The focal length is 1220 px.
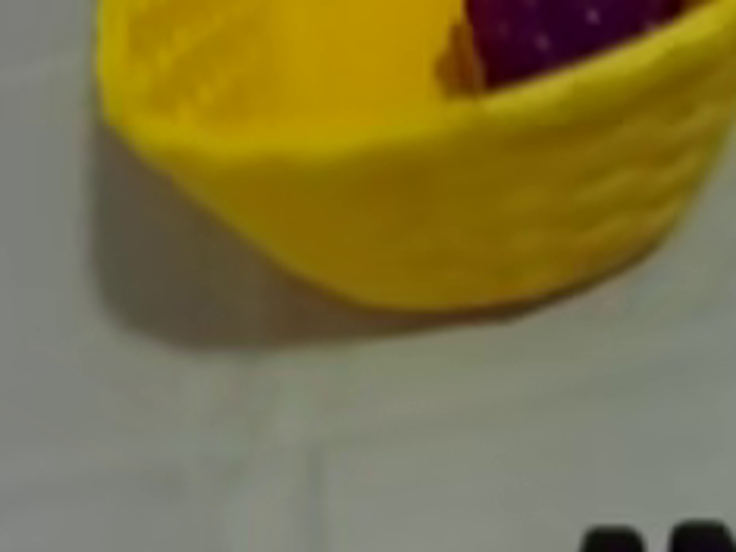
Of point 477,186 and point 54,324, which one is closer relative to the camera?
point 477,186

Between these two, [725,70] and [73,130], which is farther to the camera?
[73,130]

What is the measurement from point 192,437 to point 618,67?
186mm

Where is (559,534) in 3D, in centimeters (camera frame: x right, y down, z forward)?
(5.3, 7.3, 33.5)

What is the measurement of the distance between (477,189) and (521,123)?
0.086ft

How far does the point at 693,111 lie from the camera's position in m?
0.299

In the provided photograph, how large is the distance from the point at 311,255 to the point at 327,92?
11.3 centimetres

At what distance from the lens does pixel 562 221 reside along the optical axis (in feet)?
1.063

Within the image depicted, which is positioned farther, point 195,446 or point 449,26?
point 449,26

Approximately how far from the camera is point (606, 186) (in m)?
0.313

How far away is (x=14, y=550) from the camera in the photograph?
0.377m

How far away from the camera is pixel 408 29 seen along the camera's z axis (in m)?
0.439

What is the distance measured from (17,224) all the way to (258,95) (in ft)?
0.348

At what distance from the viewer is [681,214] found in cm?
36.1

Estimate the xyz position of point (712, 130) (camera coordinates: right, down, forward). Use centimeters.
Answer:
(9.3, -4.0, 31.8)

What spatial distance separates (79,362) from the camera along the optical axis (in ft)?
1.330

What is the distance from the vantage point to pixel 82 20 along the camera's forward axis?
0.491m
